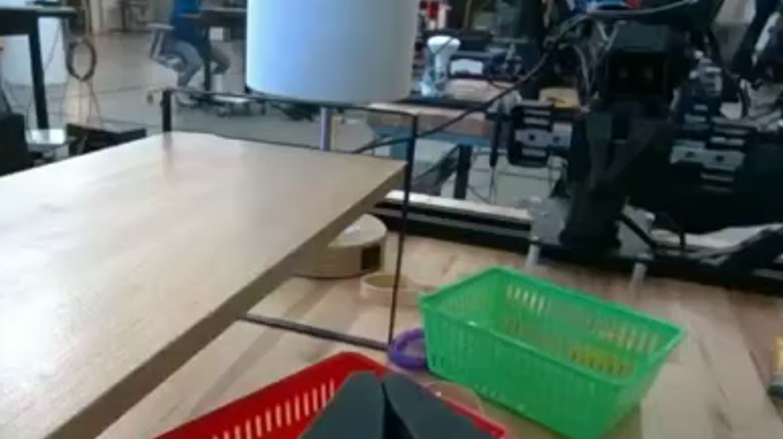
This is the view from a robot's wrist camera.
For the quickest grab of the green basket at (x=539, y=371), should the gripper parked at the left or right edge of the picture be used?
Right.
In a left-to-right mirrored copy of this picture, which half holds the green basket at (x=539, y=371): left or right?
Left.
